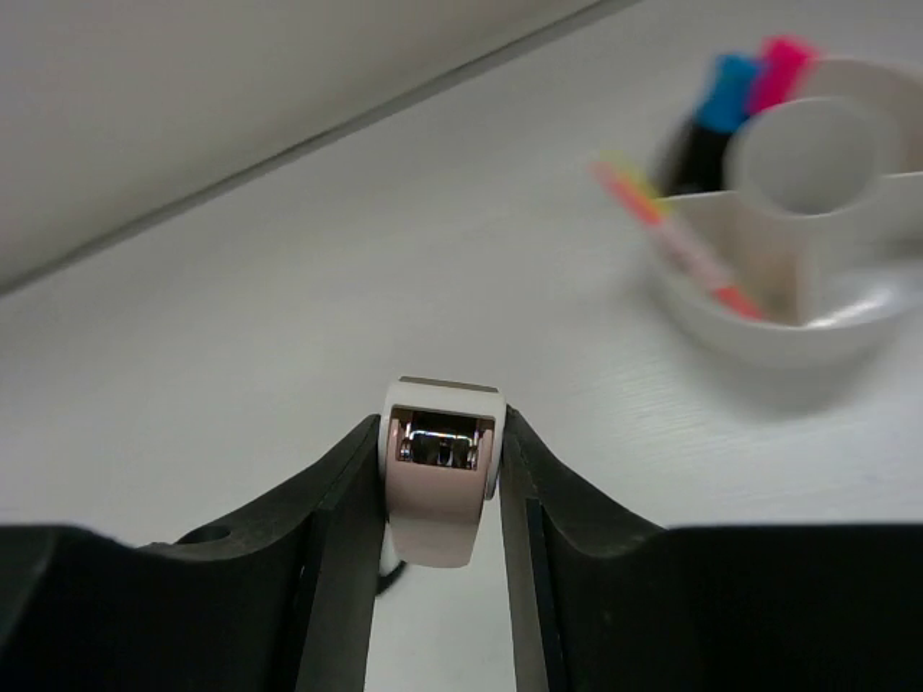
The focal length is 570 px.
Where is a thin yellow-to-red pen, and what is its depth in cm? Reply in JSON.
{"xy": [674, 237], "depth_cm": 29.1}
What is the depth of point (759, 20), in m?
0.409
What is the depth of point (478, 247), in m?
0.444
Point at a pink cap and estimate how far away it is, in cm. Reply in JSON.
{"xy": [786, 56], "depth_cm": 27.8}
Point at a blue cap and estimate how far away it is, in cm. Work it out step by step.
Pixel: (723, 111)
Edge pixels: (711, 86), (746, 99)
Apparent size = sqrt((746 - 711)^2 + (99 - 86)^2) = 37 px
Real size ≈ 1.9 cm
Depth = focal length * real size / apparent size = 570 * 1.9 / 37 = 29.3 cm
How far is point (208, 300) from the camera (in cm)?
54.3
